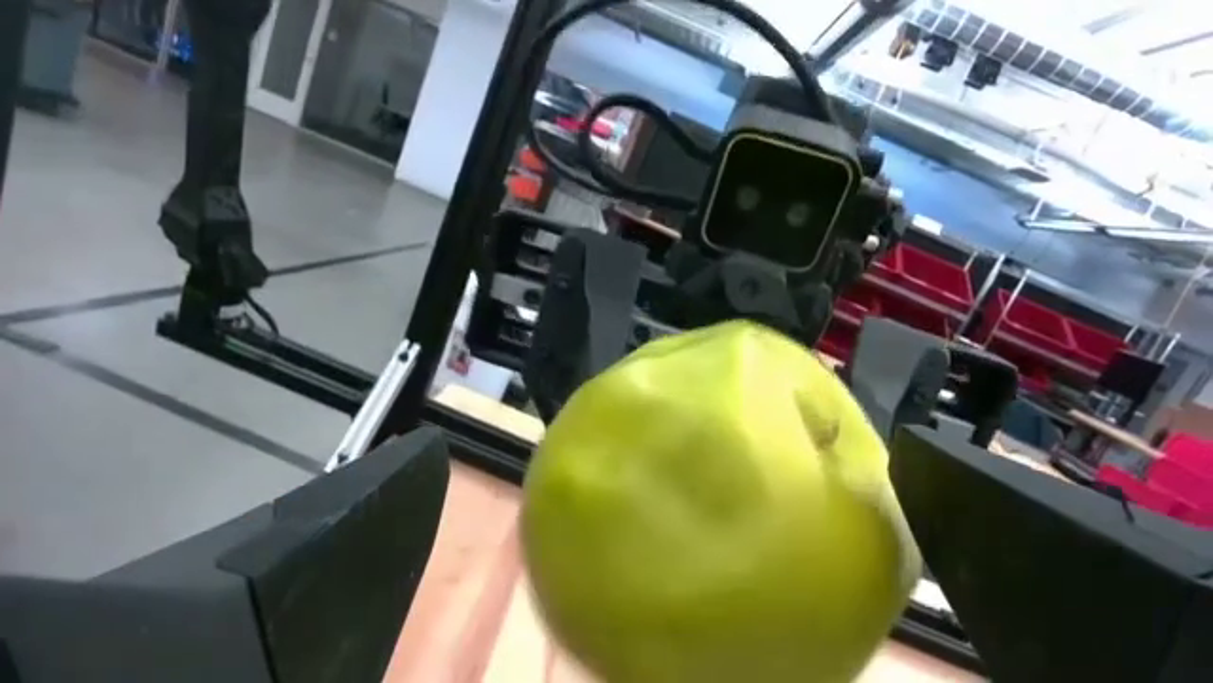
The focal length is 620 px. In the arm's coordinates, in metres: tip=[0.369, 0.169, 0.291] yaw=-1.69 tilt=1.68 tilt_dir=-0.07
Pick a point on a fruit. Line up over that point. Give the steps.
Fruit: at (711, 503)
Spot straight below the gripper: (667, 450)
Offset right in the image ≈ 0.006 m
Offset up in the image ≈ -0.015 m
Image right, in the arm's axes = (cos(yaw), sin(yaw)) = (cos(-1.69), sin(-1.69)) = (-0.119, -0.993)
Image up, in the arm's axes = (-sin(yaw), cos(yaw)) = (0.993, -0.119)
Move = offset right × image right + offset up × image up = 0.006 × (-0.119, -0.993) + (-0.015) × (0.993, -0.119) = (-0.016, -0.004) m
Target = tip + move = (0.369, 0.169) + (-0.016, -0.004) = (0.353, 0.165) m
Distance to move = √((-0.016)² + (-0.004)²) = 0.016 m
Lined up already (within 0.02 m)? 0.016 < 0.02, so yes
